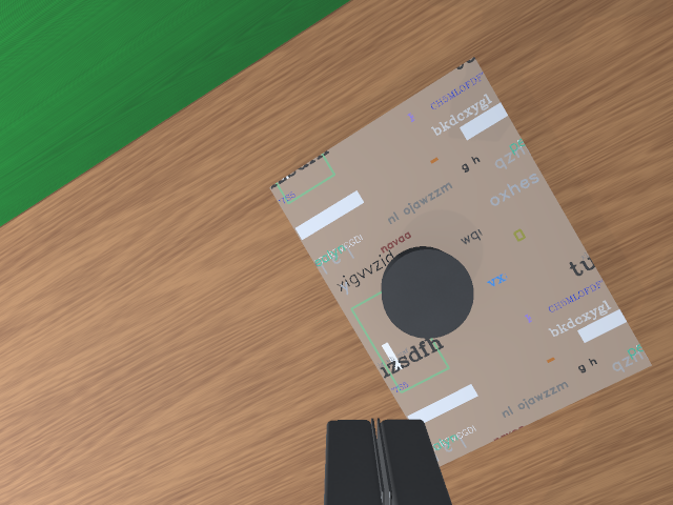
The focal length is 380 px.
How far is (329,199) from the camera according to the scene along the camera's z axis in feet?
0.701

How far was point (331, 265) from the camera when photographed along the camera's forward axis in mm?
217

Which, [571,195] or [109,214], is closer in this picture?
[571,195]

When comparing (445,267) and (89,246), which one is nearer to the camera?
(445,267)

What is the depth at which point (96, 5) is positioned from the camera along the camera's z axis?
1.797 feet

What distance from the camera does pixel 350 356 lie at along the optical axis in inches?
10.09

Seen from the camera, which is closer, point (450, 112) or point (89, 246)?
point (450, 112)

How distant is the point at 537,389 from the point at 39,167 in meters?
1.043

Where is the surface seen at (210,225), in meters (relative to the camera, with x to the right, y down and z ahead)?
(-0.086, -0.018, 0.258)

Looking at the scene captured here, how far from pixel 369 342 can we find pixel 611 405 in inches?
6.43

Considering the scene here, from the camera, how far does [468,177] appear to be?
20.4 centimetres

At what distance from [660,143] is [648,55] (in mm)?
51

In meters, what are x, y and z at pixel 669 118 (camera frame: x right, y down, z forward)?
(0.195, -0.078, 0.222)

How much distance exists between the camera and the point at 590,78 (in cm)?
22.5

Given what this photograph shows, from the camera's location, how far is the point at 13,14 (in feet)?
1.631

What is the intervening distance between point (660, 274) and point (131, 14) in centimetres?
73.9

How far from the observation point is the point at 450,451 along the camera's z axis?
0.720 ft
